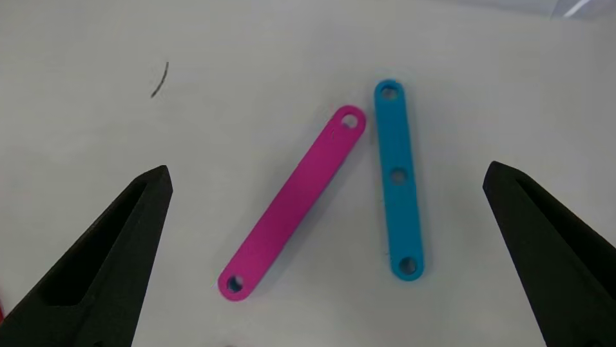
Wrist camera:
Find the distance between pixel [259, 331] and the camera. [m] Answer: 0.231 m
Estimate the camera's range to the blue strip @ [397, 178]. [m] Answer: 0.242 m
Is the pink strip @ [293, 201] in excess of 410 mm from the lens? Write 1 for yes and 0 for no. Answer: 0
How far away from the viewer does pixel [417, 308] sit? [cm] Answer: 22.7 cm
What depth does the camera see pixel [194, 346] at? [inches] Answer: 9.1 in
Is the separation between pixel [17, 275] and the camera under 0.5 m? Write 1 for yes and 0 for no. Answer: 1
